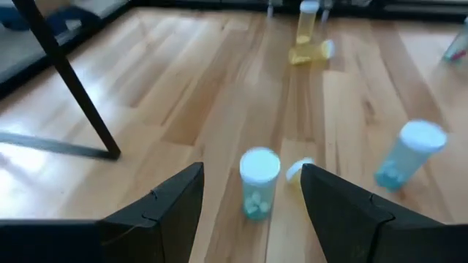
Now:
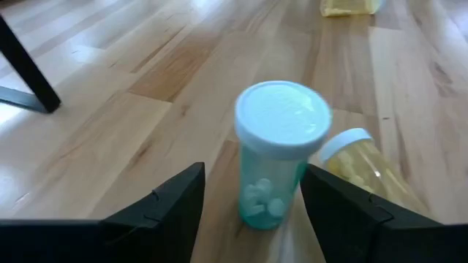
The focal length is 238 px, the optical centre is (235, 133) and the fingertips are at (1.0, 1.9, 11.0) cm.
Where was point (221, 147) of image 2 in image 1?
[229, 172]
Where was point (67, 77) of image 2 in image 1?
[118, 132]
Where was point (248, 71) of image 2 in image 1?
[240, 115]
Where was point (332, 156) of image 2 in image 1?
[292, 176]
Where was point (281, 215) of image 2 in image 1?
[267, 211]
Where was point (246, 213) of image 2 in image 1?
[248, 212]
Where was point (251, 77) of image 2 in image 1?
[242, 121]
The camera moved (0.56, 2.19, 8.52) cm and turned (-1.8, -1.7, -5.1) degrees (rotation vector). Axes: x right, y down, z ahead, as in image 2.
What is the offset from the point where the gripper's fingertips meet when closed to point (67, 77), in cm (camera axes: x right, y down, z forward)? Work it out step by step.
Same point in image 1: (118, 132)
Lens distortion: small
With the camera's turn undone = (118, 132) rotated by (1.8, 1.7, 5.1) degrees = (127, 115)
Parallax in x = 127 - 67 = 60 px
Pixels from centre = 127 - 235 = -108 px
Depth = (focal length * move right - pixels from centre * move ahead) / parallax = (238 * 0.56 - (-108) * 8.52) / 60 = (133.28 - (-920.16)) / 60 = 1053.44 / 60 = 17.6 cm
Right of the camera: about -12.6 cm
Down from the camera: about -4.2 cm
Offset = (right, down, depth) - fingertips = (-12.6, -4.2, 17.6) - (1.0, 1.9, 11.0) = (-13.6, -6.1, 6.6) cm
Between the fingers? no
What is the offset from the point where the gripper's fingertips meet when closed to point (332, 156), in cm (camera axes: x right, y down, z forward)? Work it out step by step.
Same point in image 1: (292, 176)
Lens distortion: small
With the camera's turn undone = (292, 176) rotated by (1.8, 1.7, 5.1) degrees = (295, 174)
Parallax in x = 295 - 332 = -37 px
Pixels from centre = 295 - 235 = 60 px
Depth = (focal length * move right - pixels from centre * move ahead) / parallax = (238 * 0.56 - 60 * 8.52) / (-37) = (133.28 - 511.2) / (-37) = -377.92 / (-37) = 10.2 cm
Right of the camera = (x - centre x) * depth / focal length = (332 - 235) * 10.2 / 238 = 4.2 cm
Down from the camera = (y - centre y) * depth / focal length = (156 - 133) * 10.2 / 238 = 1.0 cm
Offset = (right, down, depth) - fingertips = (4.2, 1.0, 10.2) - (1.0, 1.9, 11.0) = (3.2, -0.9, -0.8) cm
Between the fingers? maybe
